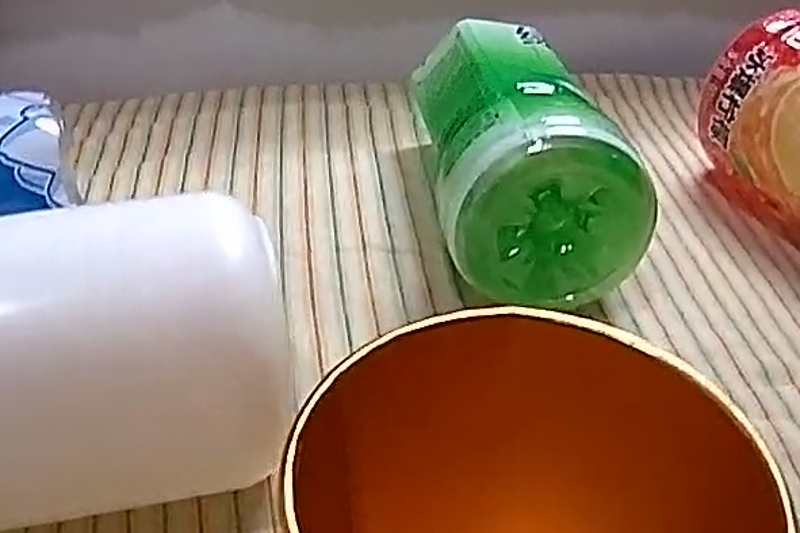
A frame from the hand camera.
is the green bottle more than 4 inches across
No

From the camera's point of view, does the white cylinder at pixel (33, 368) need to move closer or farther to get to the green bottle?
farther

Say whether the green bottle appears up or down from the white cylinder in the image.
up

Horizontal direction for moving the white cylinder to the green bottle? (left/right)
right

